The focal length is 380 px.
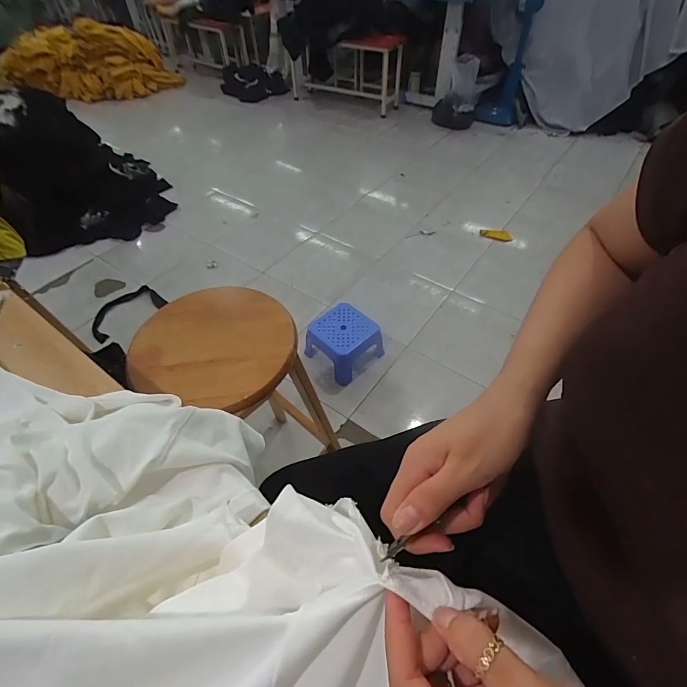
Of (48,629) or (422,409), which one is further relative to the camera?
(422,409)

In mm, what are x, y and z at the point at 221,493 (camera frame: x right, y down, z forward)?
(-126, 154, 395)

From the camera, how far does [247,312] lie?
2.325 feet

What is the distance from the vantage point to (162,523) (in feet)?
1.12

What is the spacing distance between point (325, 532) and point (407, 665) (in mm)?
86

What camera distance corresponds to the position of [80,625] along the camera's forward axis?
231 millimetres

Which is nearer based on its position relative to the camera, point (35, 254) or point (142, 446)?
point (142, 446)

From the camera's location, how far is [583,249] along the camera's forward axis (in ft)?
1.10

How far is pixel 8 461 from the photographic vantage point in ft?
1.07

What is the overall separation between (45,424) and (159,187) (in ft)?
7.40

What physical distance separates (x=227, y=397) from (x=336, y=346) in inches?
31.45

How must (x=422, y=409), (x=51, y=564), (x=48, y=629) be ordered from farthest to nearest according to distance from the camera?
(x=422, y=409) > (x=51, y=564) > (x=48, y=629)

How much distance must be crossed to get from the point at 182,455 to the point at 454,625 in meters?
0.30

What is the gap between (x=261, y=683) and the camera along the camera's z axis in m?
0.21

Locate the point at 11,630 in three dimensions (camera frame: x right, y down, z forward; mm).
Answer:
(-197, 171, 228)

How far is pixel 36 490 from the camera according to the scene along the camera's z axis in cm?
32.0

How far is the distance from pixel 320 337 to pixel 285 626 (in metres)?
1.20

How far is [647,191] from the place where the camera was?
26.1 cm

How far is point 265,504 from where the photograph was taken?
0.39 m

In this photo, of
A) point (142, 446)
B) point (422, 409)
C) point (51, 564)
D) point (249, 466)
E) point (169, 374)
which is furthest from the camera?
point (422, 409)

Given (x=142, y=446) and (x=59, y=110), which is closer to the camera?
(x=142, y=446)

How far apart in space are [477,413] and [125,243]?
7.443 ft

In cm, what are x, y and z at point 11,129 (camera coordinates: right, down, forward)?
(-158.9, -102.5, 183.5)
